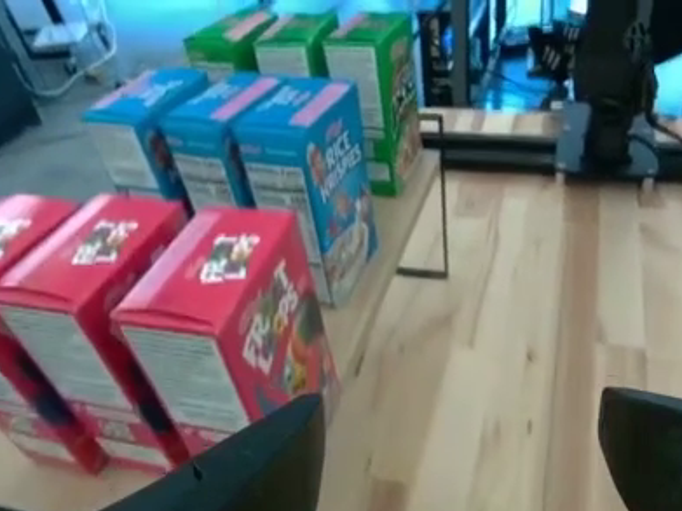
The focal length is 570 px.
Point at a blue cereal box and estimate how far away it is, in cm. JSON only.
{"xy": [300, 133], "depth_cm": 28.9}
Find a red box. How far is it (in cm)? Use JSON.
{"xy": [60, 290], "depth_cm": 20.4}
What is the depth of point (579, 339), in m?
0.533
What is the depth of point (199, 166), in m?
0.326
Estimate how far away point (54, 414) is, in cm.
25.4
